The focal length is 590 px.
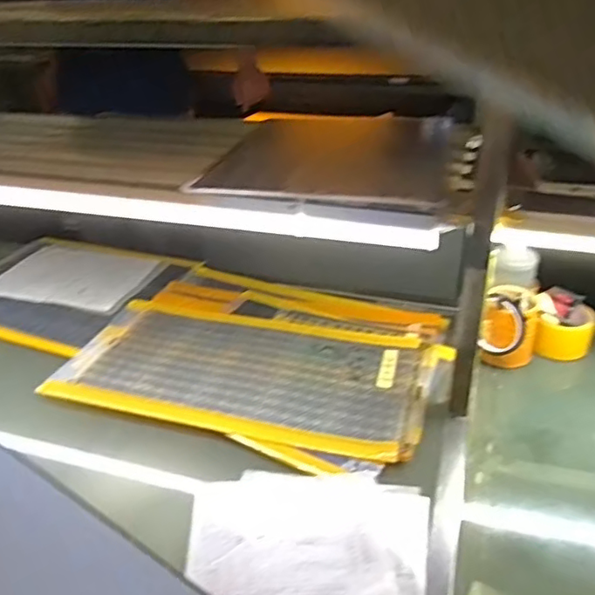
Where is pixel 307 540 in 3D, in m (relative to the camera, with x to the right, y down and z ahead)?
(0.011, 0.268, 0.652)

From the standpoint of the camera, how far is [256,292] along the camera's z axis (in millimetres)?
1128

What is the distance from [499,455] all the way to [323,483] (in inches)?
9.44

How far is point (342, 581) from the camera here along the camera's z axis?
61.1 centimetres

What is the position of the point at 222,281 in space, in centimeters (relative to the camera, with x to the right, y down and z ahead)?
(-15.0, -3.2, 118.6)

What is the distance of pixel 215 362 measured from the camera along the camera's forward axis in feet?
3.05

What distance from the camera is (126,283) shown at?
3.787 ft

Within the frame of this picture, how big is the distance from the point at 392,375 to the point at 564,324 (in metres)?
0.30

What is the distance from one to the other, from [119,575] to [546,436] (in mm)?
645

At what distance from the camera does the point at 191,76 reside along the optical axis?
1.78m

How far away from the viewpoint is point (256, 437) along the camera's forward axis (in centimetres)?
79.2

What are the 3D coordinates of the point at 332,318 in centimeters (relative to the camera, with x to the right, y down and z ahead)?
(6.3, 3.8, 105.7)

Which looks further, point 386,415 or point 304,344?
point 304,344

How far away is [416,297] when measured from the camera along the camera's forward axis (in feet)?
3.67

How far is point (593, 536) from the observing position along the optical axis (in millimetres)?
1017

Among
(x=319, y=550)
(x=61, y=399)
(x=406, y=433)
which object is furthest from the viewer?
(x=61, y=399)

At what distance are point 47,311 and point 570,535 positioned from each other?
1019 mm

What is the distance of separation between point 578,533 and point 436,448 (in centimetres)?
45.3

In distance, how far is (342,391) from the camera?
0.87 metres

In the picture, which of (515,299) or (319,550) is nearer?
(319,550)

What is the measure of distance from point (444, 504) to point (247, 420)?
0.28m

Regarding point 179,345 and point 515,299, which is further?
point 179,345

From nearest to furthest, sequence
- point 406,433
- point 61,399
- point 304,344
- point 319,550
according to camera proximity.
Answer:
point 319,550 < point 406,433 < point 61,399 < point 304,344
